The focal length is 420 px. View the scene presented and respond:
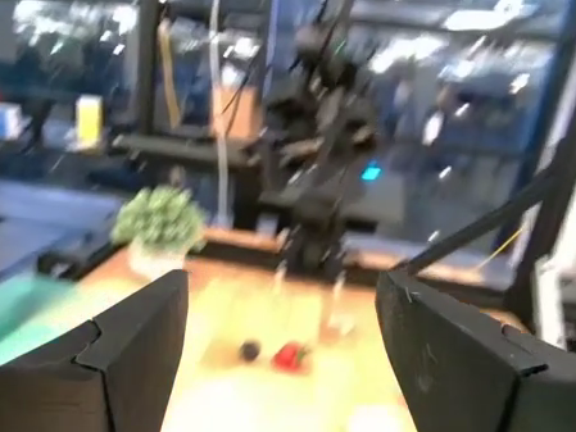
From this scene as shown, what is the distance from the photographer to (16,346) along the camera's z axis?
18.15 inches

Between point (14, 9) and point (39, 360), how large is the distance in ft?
13.691

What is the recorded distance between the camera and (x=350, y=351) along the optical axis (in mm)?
573

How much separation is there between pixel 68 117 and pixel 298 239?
9.386 feet

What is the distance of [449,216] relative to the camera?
357.6 centimetres

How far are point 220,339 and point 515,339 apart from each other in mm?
518

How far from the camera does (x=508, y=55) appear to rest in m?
3.208

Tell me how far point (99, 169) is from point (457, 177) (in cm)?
297.1

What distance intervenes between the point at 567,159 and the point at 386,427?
51.8 cm

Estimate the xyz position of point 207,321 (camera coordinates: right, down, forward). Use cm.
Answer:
(-11.7, 15.1, 58.8)

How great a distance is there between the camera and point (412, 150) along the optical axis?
3.454m

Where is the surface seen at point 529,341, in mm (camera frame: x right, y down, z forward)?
(39, 20, 71)

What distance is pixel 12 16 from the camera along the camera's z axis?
3.181 meters

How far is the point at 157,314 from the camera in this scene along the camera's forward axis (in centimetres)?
8.0

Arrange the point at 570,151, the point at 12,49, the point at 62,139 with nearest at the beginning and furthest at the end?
the point at 570,151, the point at 62,139, the point at 12,49

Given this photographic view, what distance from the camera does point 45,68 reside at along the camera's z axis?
129.00 inches

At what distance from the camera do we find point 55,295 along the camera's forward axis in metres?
0.500

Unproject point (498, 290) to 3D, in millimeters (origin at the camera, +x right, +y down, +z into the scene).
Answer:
(388, 138, 807)

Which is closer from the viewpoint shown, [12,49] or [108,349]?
[108,349]

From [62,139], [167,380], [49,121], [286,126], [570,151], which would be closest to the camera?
[167,380]

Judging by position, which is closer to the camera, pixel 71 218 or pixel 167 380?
pixel 167 380

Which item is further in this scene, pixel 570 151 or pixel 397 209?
pixel 397 209

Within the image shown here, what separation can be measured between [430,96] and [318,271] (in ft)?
9.646
